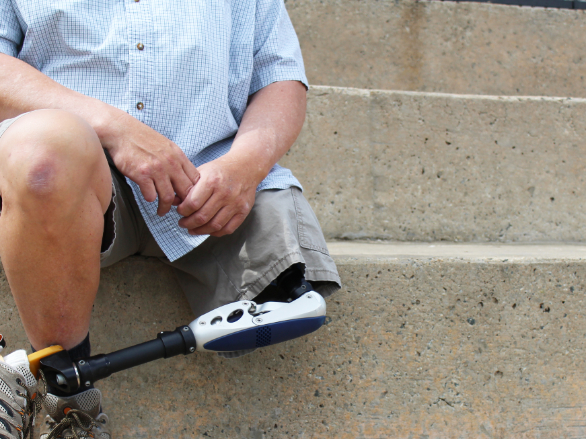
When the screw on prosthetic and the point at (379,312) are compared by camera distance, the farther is the point at (379,312).
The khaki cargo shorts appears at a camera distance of one hundred fifty centimetres.
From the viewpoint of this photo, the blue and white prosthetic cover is one hundred thirty-eight centimetres away.
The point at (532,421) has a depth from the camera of one hundred sixty-six centimetres.
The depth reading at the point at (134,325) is one hundred fifty-eight centimetres.
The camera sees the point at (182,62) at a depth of one hundred forty-seven centimetres.
